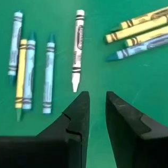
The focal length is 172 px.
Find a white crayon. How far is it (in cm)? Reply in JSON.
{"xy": [78, 49], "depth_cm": 18.6}
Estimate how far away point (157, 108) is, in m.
0.168
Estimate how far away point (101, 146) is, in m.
0.168
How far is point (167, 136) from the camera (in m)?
0.058
